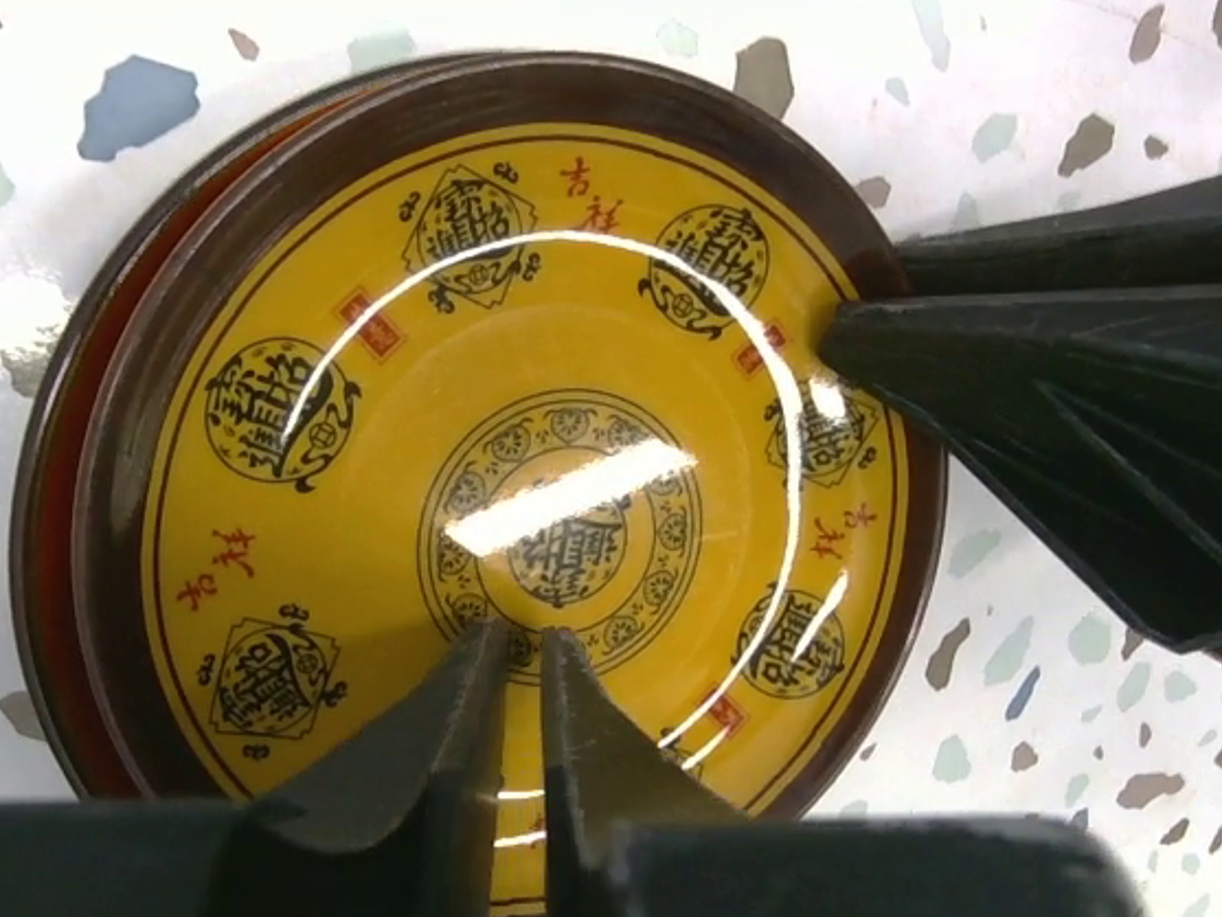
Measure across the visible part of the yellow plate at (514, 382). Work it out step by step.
True span ≈ 12.6 cm
Edges: (141, 613), (831, 373)
Span in the image = √((831 − 141)² + (613 − 373)²) = 731 px
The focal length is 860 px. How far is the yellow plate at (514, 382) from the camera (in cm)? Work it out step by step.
Distance from the camera = focal length × true span / span in the image = 860 × 12.6 / 731 = 14.8 cm
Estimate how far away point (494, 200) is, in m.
0.134
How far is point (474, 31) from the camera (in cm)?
14.2
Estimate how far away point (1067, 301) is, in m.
0.126
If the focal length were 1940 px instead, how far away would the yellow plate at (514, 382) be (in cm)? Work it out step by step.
Distance from the camera = focal length × true span / span in the image = 1940 × 12.6 / 731 = 33.4 cm
